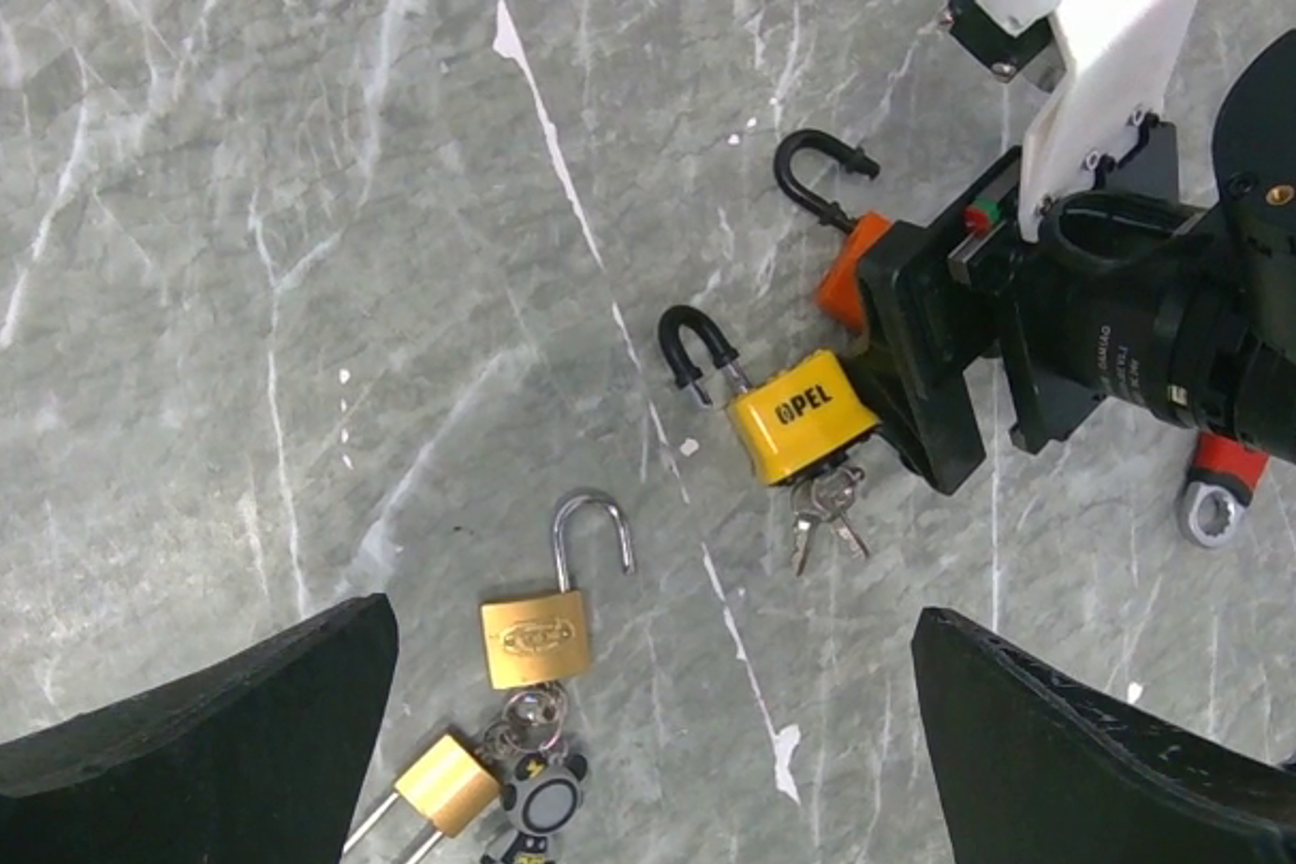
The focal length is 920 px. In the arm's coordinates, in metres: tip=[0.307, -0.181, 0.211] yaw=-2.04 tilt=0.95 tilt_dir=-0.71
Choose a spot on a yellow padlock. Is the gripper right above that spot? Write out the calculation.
Yellow padlock: at (534, 628)
Going straight down, the gripper lands at: (498, 576)
Gap right in the picture ~ 0.012 m
Gap up in the picture ~ -0.019 m
Picture right, in the arm's axes = (cos(yaw), sin(yaw)) = (cos(-2.04), sin(-2.04)) = (-0.452, -0.892)
Picture up, in the arm's axes = (-sin(yaw), cos(yaw)) = (0.892, -0.452)
Move = gap right * picture right + gap up * picture up = 0.012 * (-0.452, -0.892) + (-0.019) * (0.892, -0.452) = (-0.022, -0.002) m
Target = tip + move = (0.307, -0.181) + (-0.022, -0.002) = (0.285, -0.183) m
Distance to move = sqrt((-0.022)**2 + (-0.002)**2) = 0.022 m
Lined up (within 0.02 m)? 0.022 >= 0.02, so no
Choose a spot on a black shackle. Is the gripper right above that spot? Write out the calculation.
Black shackle: at (805, 139)
Going straight down, the gripper lands at: (498, 576)
Gap right in the picture ~ 0.115 m
Gap up in the picture ~ 0.174 m
Picture right, in the arm's axes = (cos(yaw), sin(yaw)) = (cos(-2.04), sin(-2.04)) = (-0.452, -0.892)
Picture up, in the arm's axes = (-sin(yaw), cos(yaw)) = (0.892, -0.452)
Move = gap right * picture right + gap up * picture up = 0.115 * (-0.452, -0.892) + 0.174 * (0.892, -0.452) = (0.103, -0.181) m
Target = tip + move = (0.307, -0.181) + (0.103, -0.181) = (0.410, -0.362) m
Distance to move = sqrt(0.103**2 + (-0.181)**2) = 0.208 m
Lined up (within 0.02 m)? 0.208 >= 0.02, so no
